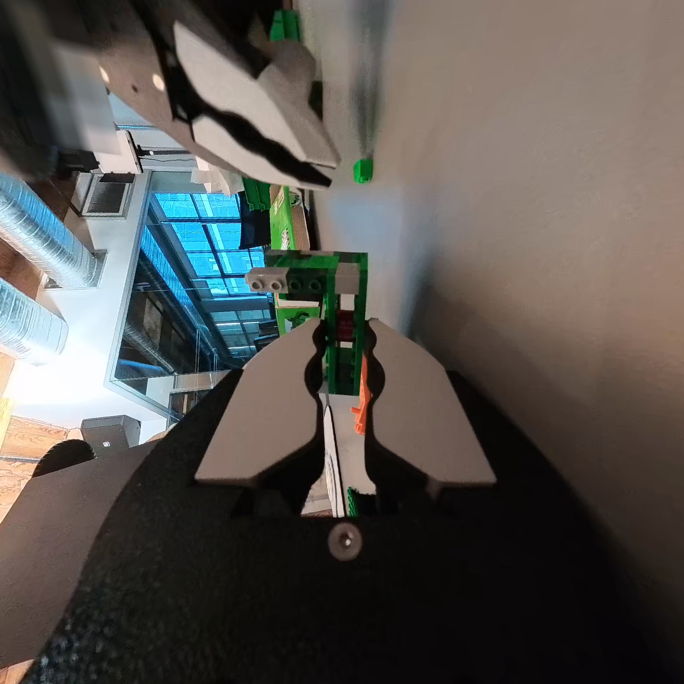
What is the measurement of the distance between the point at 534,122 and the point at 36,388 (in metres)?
3.603

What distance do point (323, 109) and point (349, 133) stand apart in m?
0.146

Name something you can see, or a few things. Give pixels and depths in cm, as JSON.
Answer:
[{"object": "grey table", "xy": [518, 259], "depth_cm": 7.2}, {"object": "green lego build", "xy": [342, 333], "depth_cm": 12.8}]

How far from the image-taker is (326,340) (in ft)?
0.422

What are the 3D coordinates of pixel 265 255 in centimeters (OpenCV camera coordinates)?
(-3.6, -4.1, 13.5)

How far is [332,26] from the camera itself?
25.4 cm

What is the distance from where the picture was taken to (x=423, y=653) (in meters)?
0.038

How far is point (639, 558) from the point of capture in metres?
0.051

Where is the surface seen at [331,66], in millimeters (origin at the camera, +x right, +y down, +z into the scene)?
(-9, -256, 267)

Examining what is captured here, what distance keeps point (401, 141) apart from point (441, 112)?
3.7 centimetres

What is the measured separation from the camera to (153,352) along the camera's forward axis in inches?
170.12

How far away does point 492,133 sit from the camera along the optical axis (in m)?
0.077

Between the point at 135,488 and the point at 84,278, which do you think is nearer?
the point at 135,488

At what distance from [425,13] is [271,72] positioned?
76mm

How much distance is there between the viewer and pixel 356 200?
0.727 feet

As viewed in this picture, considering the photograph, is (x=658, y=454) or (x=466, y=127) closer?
(x=658, y=454)

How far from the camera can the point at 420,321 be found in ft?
0.423

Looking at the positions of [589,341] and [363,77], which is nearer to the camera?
[589,341]
